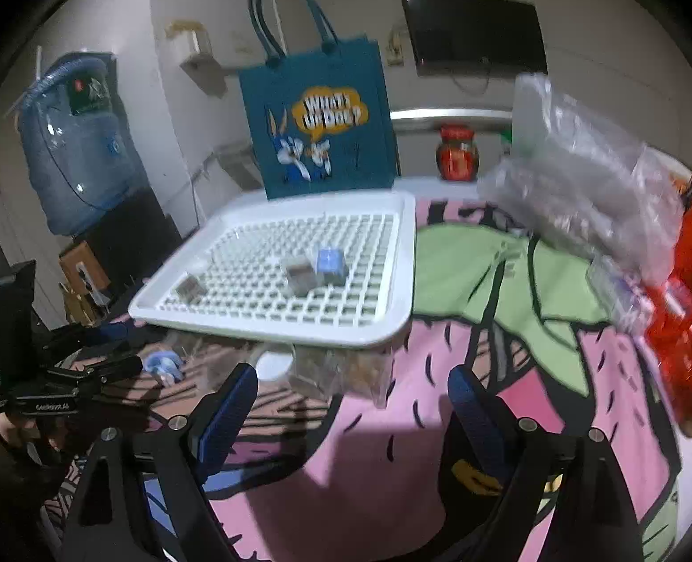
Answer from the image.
Estimate how far from the lens the white slatted tray at (405, 261) is. Answer in centimetres. Round it.
Maybe 22 centimetres.

the depth at the spot at (398, 60)? Answer in centimetres. Round it.
About 113 centimetres.

So how far away from us is the teal cartoon tote bag at (320, 124) in this picture? Answer in centimetres. Round it.
Its depth is about 44 centimetres.

From the camera, how far is the light-blue clip at (163, 365)? Answer in centimetres. Round it.
Roughly 20 centimetres from the viewpoint.

